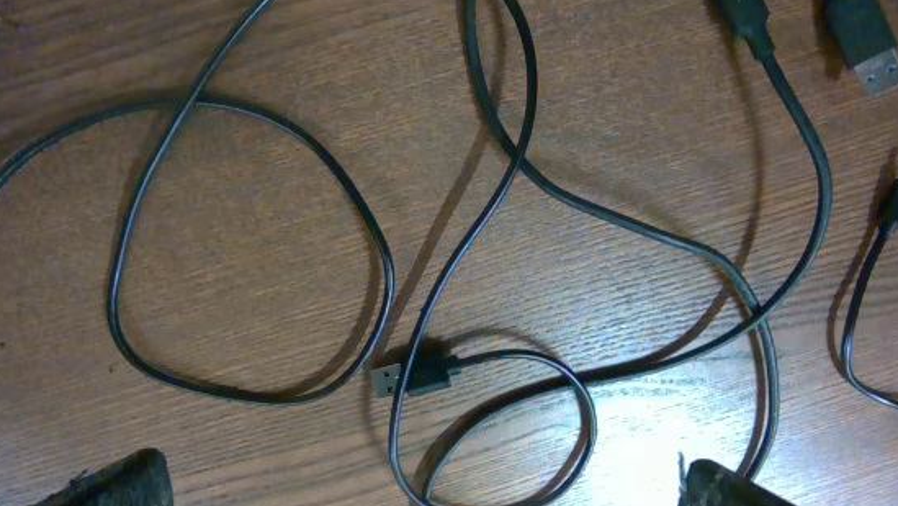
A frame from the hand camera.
Operator: How should the TCP move vertically in its camera image, up or down, to point straight at the plug located at (857,25)?
Robot: Up.
Operator: gripper to the plug located at (857,25): go left or go right?
Robot: Right.
Operator: The plug located at (857,25) is how far from the camera? A rough figure will do.
Robot: ~7 inches.
